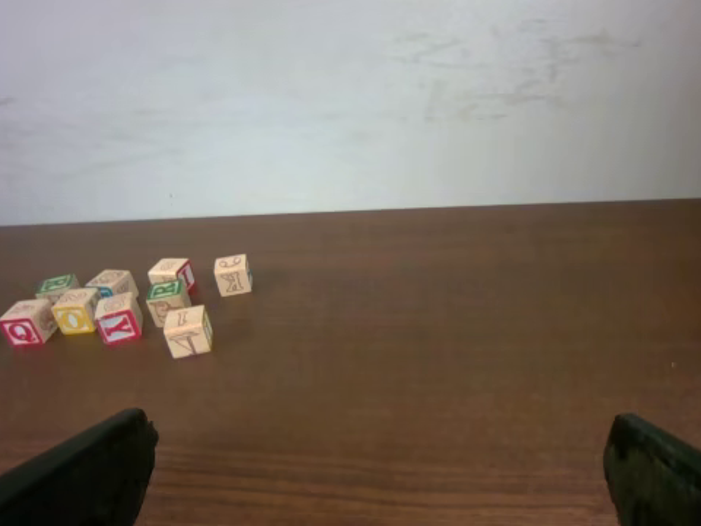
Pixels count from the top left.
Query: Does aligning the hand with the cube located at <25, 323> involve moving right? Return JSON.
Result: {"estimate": false}
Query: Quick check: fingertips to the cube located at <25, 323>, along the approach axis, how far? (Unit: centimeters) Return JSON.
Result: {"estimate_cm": 27.9}
